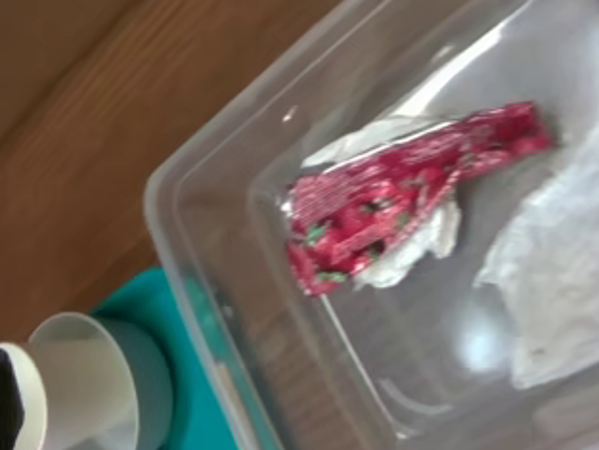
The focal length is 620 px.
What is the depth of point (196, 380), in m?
0.412
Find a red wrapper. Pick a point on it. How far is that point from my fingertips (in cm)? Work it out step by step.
Where the fingertips would meet: at (310, 386), depth ≈ 9.5 cm
Red wrapper: at (362, 205), depth ≈ 30.8 cm
Ahead = object depth - fingertip depth = 30.8 - 9.5 = 21.3 cm
Right of the fingertips ≈ 2.5 cm
Down from the fingertips ≈ -1.1 cm
Distance = sqrt(ahead^2 + right^2 + down^2) = sqrt(21.3^2 + 2.5^2 + (-1.1)^2) = 21.5 cm
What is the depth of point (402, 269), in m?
0.321
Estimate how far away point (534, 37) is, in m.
0.314
